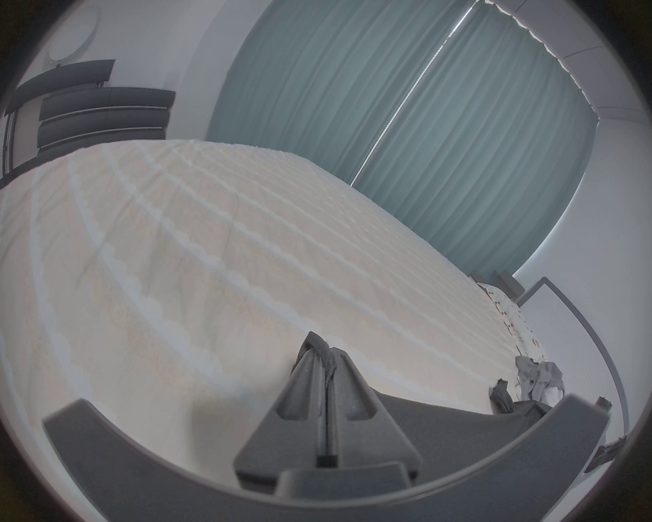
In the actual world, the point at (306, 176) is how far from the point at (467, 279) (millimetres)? 1097 millimetres.
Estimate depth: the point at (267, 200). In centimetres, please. 31.9 centimetres.
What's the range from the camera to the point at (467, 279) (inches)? 36.6 inches.
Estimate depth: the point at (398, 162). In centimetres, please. 113.2 centimetres.
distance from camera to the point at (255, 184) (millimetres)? 348 millimetres.
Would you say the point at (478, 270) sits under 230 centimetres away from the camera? Yes.
